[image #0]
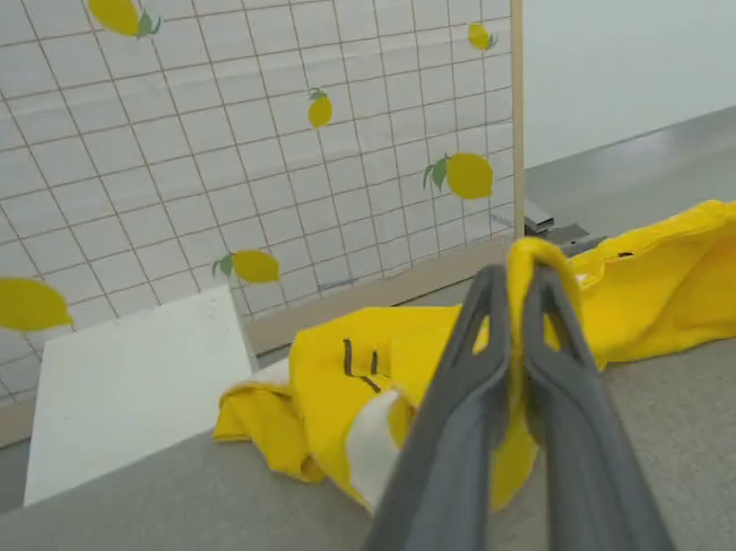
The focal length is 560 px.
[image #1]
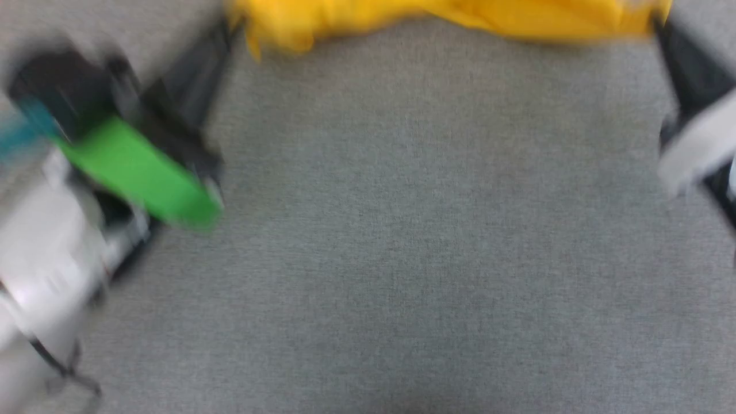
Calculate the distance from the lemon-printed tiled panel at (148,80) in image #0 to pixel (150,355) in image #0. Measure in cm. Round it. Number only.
32

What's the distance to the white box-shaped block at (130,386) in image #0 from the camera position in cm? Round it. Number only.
69

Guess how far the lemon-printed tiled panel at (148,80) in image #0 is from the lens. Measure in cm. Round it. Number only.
64

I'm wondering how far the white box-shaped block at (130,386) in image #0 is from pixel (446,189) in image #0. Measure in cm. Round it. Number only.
48

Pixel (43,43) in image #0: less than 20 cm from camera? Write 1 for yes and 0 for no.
0

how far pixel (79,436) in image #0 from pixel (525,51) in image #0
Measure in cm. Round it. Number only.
86

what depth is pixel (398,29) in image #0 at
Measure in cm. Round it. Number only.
69

